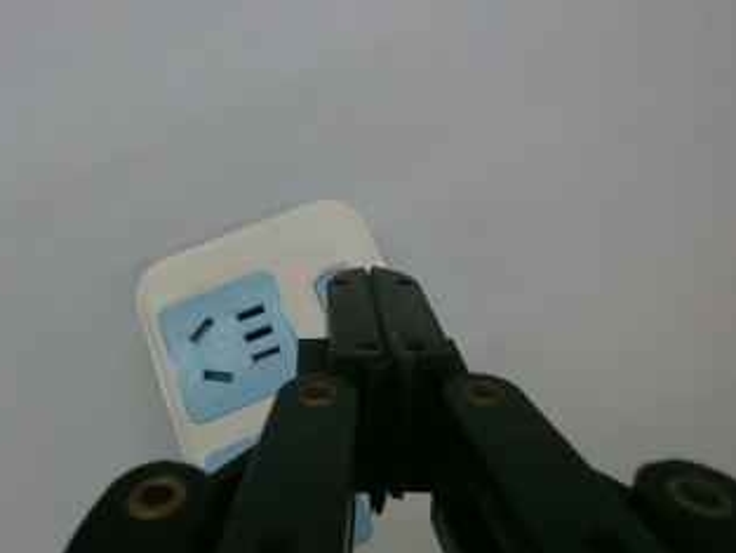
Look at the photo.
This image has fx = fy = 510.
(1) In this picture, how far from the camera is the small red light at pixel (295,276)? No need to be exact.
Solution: 146 mm.
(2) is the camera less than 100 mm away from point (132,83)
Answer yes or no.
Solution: No.
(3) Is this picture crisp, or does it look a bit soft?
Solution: A bit soft and grainy
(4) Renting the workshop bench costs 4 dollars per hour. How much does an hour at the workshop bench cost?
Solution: 4 dollars
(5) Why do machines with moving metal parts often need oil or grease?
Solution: Lubrication reduces friction and wear between the parts as they move.
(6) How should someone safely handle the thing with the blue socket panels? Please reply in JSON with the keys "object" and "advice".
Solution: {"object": "power strip", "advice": "Hold it by the outer casing, keep it dry, and never poke anything metal into the slots."}
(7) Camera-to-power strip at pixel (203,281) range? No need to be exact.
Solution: 144 mm.
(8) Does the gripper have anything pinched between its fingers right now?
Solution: No, its fingers look closed with nothing visible between them.
